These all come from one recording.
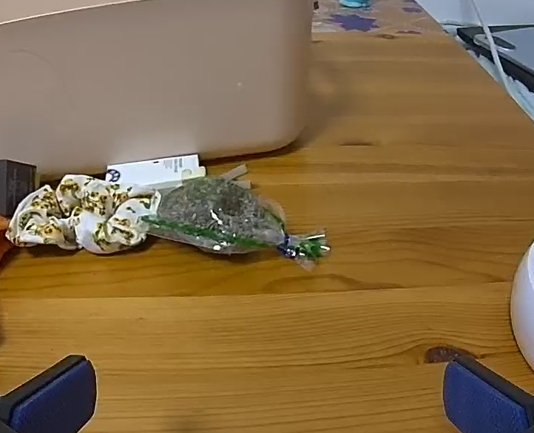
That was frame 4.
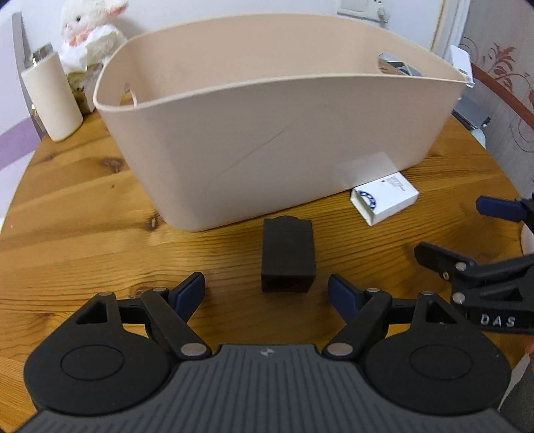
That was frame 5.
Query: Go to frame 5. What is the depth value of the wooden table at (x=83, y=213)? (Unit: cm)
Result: It's about 19.2 cm away.
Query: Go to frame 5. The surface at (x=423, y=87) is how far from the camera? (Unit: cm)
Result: Roughly 11.9 cm from the viewpoint.
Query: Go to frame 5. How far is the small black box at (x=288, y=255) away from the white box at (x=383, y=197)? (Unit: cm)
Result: The distance is about 10.5 cm.
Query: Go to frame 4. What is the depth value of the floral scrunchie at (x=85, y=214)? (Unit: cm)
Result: 28.1 cm, roughly.
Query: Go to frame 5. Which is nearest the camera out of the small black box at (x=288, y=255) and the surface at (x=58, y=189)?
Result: That would be the small black box at (x=288, y=255).
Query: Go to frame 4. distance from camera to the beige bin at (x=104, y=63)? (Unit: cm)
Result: Its depth is about 29.3 cm.
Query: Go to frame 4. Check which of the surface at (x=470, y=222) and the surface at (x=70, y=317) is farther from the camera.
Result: That would be the surface at (x=470, y=222).
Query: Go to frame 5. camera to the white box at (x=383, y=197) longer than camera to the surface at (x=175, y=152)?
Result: yes
